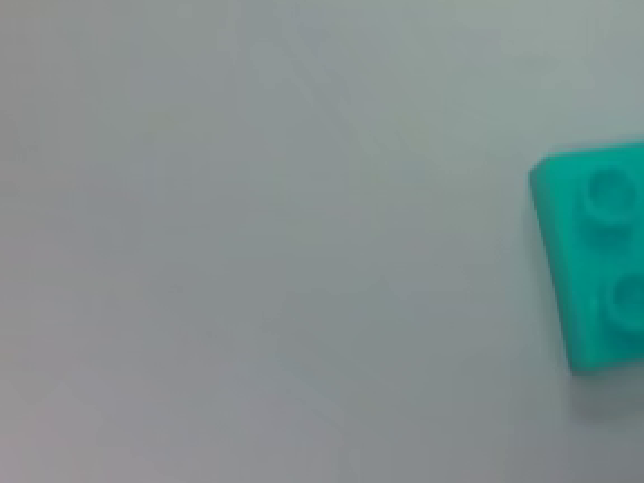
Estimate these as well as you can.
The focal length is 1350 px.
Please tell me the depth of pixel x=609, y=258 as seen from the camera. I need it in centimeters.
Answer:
Roughly 19.4 centimeters from the viewpoint.
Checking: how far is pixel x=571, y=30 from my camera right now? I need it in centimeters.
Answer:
21.0 centimeters or so.
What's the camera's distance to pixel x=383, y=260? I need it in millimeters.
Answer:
Close to 199 millimeters.
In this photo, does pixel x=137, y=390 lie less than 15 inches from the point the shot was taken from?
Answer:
yes
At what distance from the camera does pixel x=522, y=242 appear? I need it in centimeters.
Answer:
I'd say 20.2 centimeters.
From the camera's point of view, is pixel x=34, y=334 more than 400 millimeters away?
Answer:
no
